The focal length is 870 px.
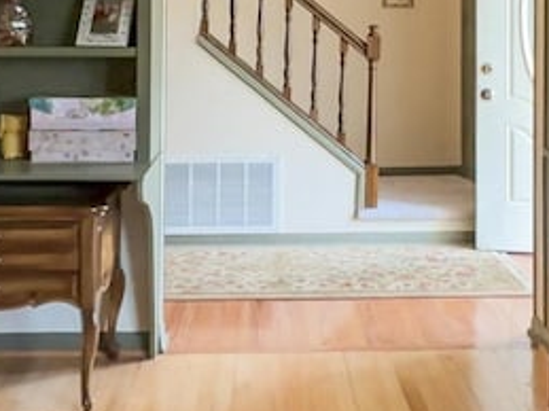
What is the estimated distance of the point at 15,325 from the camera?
11.1ft

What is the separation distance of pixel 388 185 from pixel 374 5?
1.40 metres

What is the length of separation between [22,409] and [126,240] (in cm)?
73

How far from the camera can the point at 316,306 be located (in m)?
4.05

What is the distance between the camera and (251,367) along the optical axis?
3.28m

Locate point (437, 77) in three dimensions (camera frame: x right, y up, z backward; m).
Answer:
(1.25, 0.99, -6.59)

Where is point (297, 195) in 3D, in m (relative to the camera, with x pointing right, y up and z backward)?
(0.14, 0.06, -5.19)

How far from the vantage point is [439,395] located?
9.94 ft

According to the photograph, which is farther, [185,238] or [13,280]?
[185,238]

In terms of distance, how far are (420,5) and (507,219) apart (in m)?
2.21

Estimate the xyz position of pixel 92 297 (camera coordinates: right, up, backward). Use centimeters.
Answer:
(-59, -29, -285)

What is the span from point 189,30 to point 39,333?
7.27 ft

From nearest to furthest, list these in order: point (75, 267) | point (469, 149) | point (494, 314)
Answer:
point (75, 267), point (494, 314), point (469, 149)

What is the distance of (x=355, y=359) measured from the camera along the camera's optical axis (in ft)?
11.0

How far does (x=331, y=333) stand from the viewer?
3.66 m

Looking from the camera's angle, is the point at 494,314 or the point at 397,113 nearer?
the point at 494,314

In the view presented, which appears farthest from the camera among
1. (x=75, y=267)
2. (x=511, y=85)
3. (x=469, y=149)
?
(x=469, y=149)

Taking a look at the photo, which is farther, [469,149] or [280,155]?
[469,149]

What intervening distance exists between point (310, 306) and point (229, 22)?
95.6 inches

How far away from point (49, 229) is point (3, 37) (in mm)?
840

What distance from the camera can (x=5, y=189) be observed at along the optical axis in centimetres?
311

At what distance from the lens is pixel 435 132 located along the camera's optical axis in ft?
21.8

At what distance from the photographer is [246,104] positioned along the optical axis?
199 inches
